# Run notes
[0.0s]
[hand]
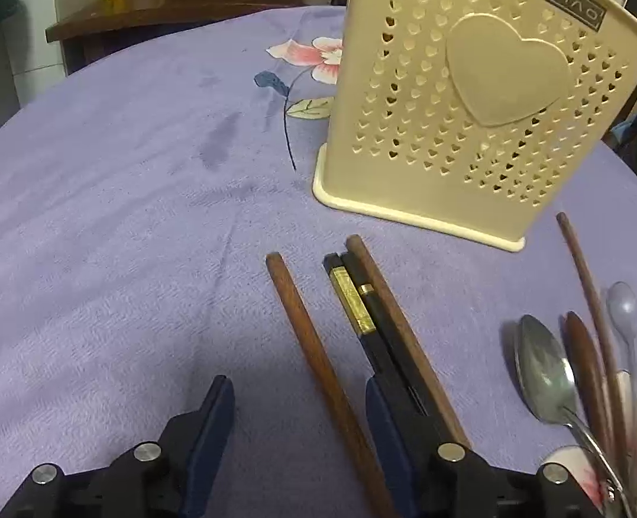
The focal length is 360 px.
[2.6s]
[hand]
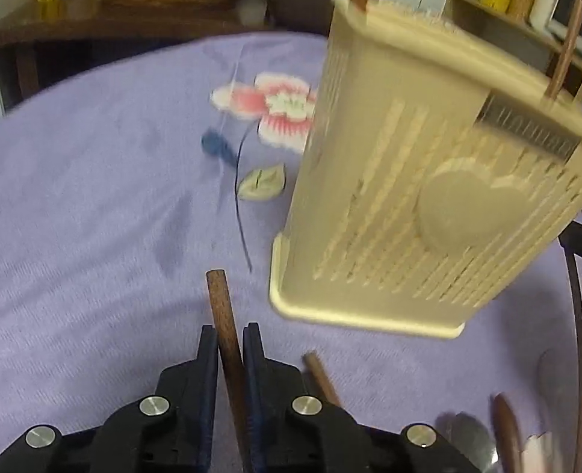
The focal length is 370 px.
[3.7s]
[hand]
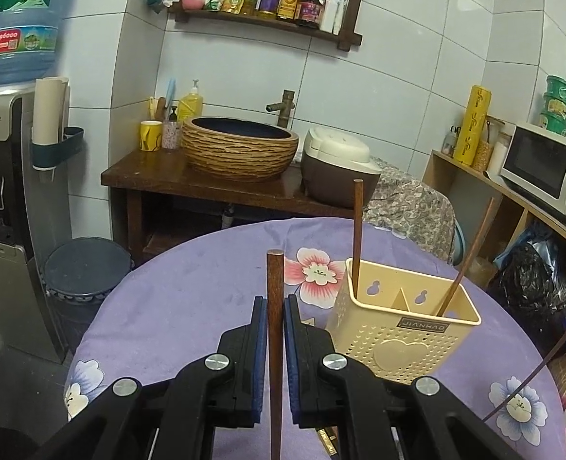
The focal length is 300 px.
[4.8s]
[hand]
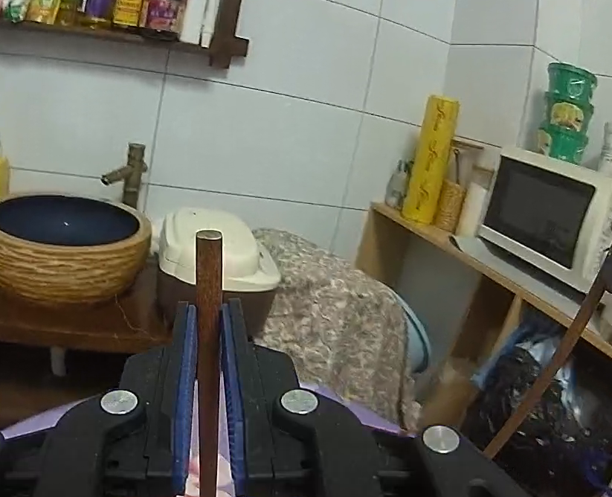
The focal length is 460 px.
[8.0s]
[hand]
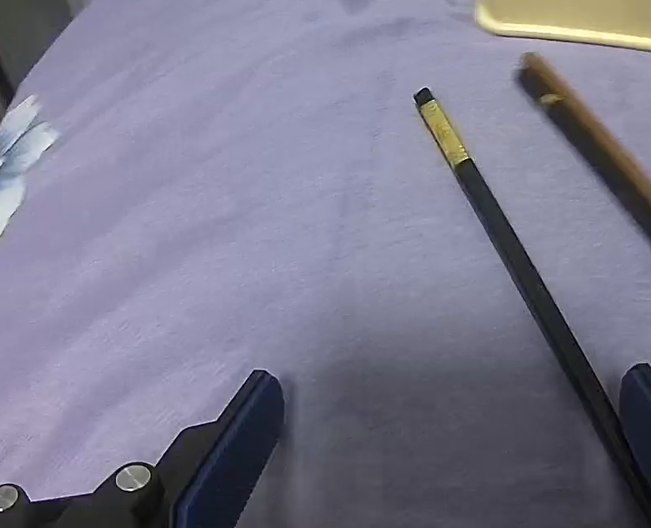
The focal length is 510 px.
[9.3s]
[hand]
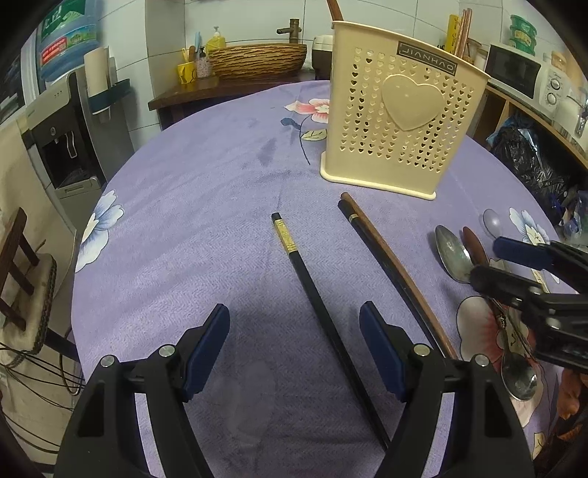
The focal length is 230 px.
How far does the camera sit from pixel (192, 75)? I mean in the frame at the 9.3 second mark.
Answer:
72.6 centimeters
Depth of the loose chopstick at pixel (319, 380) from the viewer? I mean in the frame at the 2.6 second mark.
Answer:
17.6 centimeters
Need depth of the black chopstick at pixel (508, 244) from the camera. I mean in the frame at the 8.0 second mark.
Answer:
14.3 centimeters
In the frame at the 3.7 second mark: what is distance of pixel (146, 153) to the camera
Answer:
96.6 centimeters
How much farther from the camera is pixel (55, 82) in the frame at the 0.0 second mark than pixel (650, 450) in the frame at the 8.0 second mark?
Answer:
56.2 centimeters
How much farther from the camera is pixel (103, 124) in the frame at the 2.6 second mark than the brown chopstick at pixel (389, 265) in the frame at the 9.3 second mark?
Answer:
12.8 centimeters
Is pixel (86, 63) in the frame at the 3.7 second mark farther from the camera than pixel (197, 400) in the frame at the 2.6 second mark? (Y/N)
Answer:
Y
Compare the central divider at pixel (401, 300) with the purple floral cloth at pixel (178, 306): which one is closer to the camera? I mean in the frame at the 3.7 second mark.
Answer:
the central divider
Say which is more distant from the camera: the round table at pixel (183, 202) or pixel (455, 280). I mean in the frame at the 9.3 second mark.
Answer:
the round table at pixel (183, 202)
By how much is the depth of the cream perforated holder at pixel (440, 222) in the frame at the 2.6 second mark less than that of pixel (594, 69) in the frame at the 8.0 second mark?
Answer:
3.3 centimeters
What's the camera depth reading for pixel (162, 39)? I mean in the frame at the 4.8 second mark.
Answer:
94.5 centimeters
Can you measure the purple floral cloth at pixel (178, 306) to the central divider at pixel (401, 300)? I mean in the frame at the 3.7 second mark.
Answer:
28.5 centimeters
